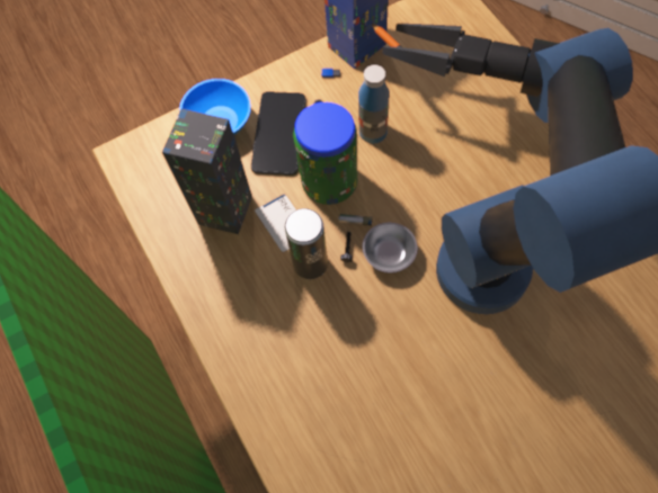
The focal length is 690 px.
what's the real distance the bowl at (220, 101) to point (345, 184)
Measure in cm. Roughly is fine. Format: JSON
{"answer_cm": 28}

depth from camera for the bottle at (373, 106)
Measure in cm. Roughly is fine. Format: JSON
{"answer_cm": 102}

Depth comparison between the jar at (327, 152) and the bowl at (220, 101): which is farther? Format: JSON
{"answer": "bowl"}

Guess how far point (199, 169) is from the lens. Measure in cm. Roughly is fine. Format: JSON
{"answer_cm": 89}

